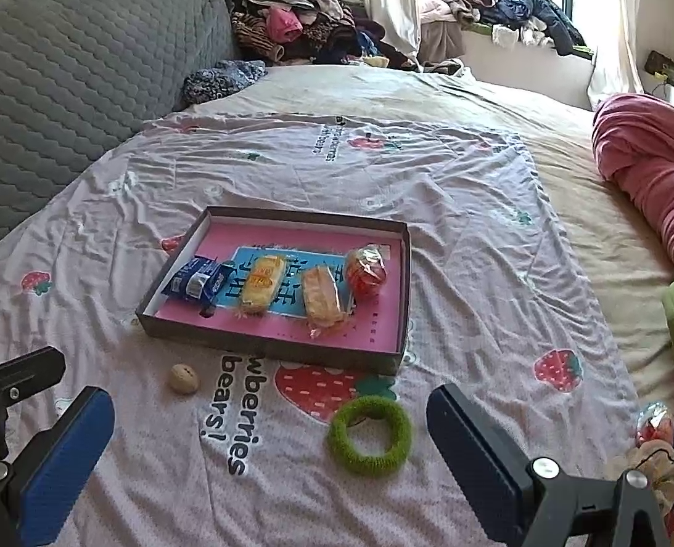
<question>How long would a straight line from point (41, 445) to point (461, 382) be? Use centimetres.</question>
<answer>37.7 centimetres</answer>
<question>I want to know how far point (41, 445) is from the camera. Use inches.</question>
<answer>2.5 inches</answer>
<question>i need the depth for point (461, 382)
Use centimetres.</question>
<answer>37.3 centimetres</answer>
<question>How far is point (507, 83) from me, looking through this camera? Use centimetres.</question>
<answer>234.9 centimetres</answer>
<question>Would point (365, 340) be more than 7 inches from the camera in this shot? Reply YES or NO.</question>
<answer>YES</answer>
